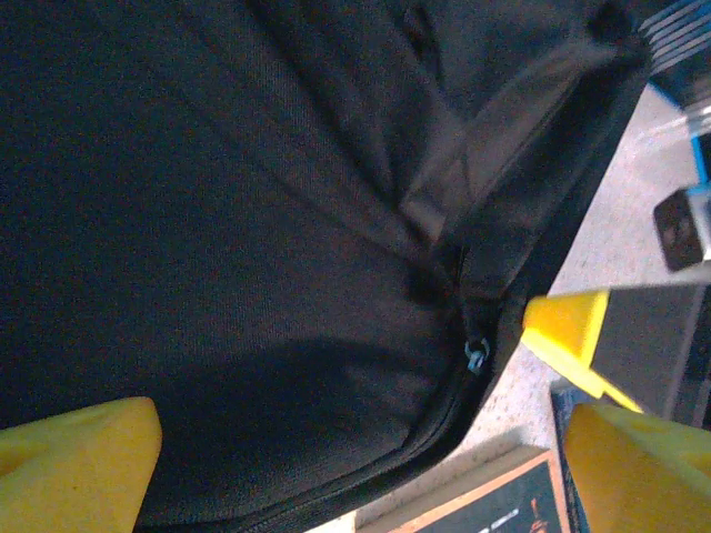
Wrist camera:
Estimate the true distance between point <570, 54> and point <56, 43>. Report lengths in metres. Round it.
Answer:
0.23 m.
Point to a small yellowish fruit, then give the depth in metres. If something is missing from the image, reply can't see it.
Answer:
can't see it
Checking: how far is point <189, 66> from my camera right now? Report lengths in metres. Round it.
Answer:
0.17 m.
